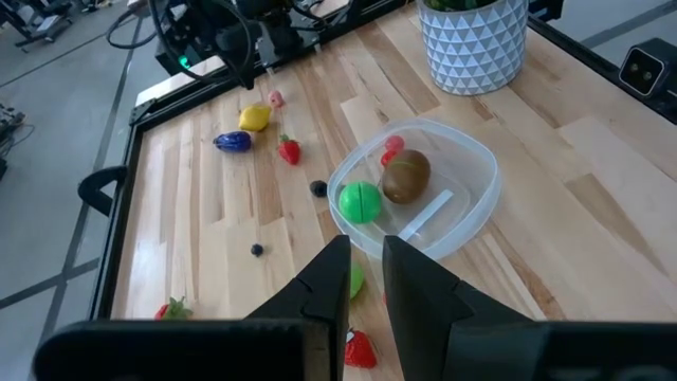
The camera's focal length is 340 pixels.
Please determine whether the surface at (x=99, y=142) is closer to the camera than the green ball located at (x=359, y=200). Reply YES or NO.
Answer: NO
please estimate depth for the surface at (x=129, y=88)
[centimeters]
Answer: ~302.5 centimeters
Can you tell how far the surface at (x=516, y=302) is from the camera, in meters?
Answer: ~0.314 meters
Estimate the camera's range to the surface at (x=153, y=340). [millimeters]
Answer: ~35 millimeters
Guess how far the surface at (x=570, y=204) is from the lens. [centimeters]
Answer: ~34.8 centimeters
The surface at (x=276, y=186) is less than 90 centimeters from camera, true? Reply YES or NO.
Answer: YES
